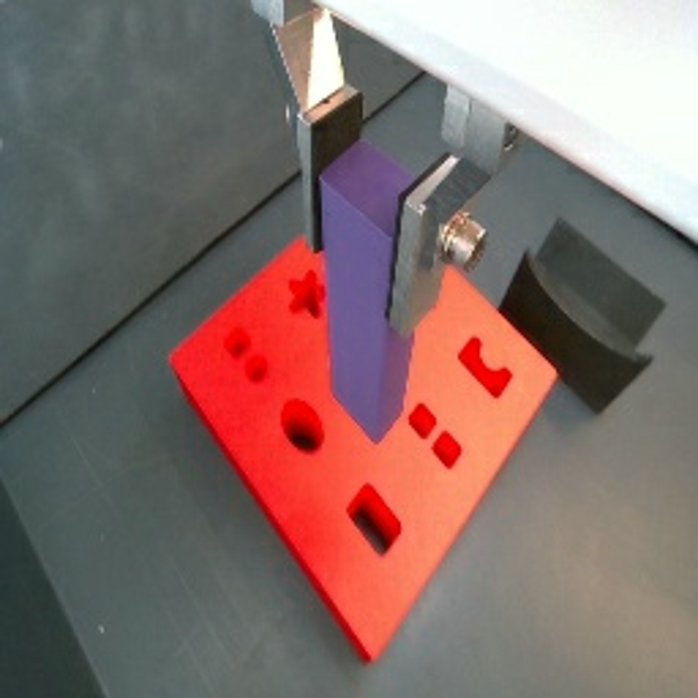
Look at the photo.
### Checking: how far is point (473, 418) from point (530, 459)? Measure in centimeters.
approx 8.3 centimeters

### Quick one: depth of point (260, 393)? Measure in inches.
Point (260, 393) sits about 13.2 inches away.

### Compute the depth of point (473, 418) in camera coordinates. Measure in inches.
Looks like 13.3 inches.

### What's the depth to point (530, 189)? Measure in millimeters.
Maybe 514 millimeters.

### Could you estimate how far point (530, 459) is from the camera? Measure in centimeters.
About 37.9 centimeters from the camera.

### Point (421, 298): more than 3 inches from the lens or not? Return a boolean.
True

